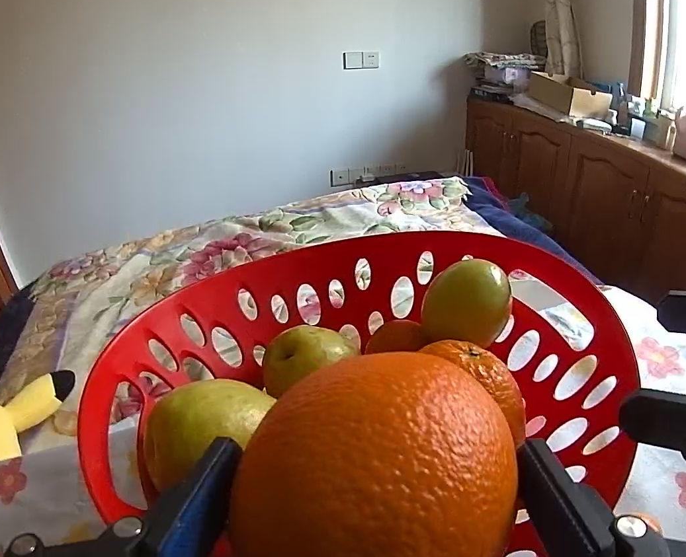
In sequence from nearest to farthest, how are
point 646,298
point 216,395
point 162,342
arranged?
1. point 216,395
2. point 162,342
3. point 646,298

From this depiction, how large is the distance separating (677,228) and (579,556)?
4.558 feet

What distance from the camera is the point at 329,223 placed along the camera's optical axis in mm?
1131

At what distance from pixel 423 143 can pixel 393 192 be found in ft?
3.128

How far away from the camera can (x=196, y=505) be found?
7.8 cm

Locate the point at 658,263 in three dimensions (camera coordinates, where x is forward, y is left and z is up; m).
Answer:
(1.080, -1.061, 0.092)

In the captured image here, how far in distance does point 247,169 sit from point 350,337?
5.784ft

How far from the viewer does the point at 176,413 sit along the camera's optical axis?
132 mm

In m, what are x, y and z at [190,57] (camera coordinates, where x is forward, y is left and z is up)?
(1.516, 0.681, 0.989)

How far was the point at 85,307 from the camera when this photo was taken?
0.837 metres

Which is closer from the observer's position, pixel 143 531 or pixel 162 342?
pixel 143 531

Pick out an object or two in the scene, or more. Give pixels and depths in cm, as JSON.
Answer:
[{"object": "pear", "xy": [199, 425], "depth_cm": 13.0}, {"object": "red basket", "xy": [278, 286], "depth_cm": 25.8}]

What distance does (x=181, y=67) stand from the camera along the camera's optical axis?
152.5cm

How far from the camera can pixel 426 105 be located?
1.948 meters

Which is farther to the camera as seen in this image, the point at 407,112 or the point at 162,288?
the point at 407,112

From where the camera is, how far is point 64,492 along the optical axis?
7.83 inches

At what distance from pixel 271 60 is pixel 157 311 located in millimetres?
1768

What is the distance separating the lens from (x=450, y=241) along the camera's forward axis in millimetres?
252
